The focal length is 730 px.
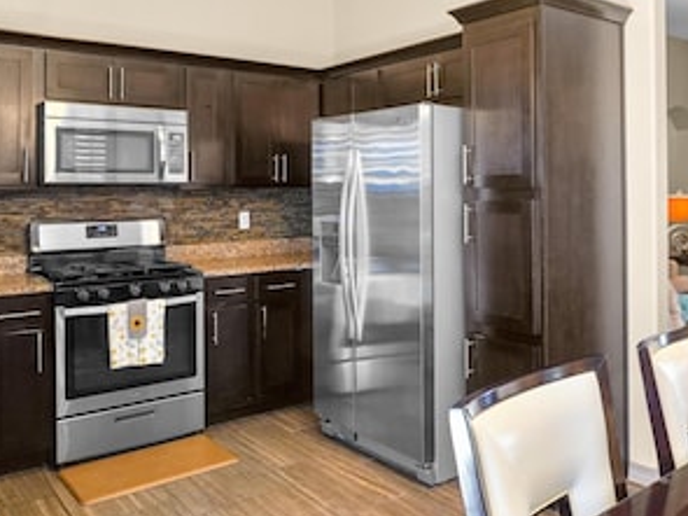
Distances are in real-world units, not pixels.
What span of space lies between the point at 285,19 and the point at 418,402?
2.84 meters

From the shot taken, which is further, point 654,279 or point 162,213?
point 162,213

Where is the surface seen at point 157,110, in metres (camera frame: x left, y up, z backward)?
(1.05, 0.85, -4.18)

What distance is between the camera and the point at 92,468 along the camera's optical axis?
3.77m

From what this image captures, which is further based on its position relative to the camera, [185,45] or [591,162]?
[185,45]

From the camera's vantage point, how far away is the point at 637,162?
11.2ft

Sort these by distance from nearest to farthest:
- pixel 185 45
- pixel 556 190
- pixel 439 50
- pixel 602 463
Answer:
1. pixel 602 463
2. pixel 556 190
3. pixel 439 50
4. pixel 185 45

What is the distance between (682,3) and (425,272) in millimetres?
4004

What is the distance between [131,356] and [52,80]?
1.50 meters

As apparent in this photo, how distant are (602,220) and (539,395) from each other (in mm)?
2021

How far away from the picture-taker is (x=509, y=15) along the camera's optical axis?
3.14m

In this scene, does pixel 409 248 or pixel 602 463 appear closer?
pixel 602 463

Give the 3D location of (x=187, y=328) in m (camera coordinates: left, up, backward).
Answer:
(0.83, -0.36, -4.07)

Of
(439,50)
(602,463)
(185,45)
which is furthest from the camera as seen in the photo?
(185,45)

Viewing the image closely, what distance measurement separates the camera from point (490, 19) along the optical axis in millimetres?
3239

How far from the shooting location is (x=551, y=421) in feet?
5.14

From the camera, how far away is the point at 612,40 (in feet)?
11.0

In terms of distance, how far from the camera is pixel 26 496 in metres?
3.51

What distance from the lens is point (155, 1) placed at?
14.5 feet

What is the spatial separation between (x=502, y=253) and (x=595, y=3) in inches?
48.5

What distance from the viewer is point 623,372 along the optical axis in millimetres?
3497

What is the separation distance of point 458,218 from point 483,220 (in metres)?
0.14

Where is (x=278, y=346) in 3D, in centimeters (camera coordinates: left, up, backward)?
(38, -51, -449)
